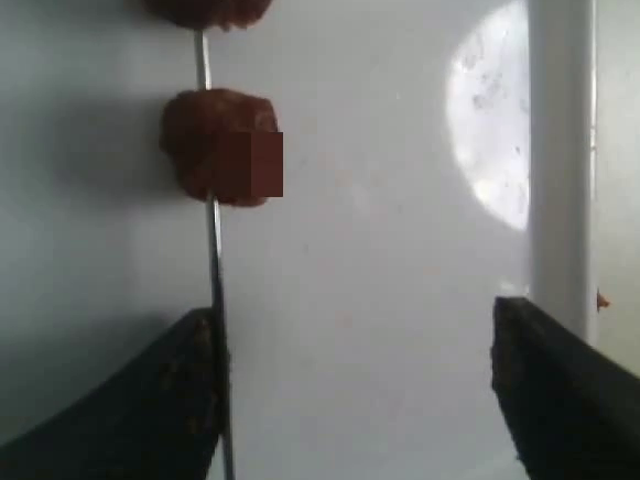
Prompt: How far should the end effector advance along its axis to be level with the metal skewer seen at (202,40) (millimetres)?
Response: It's 23 millimetres.

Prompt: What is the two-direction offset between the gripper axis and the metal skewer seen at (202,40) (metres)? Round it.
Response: It's 0.03 metres to the left and 0.06 metres up.

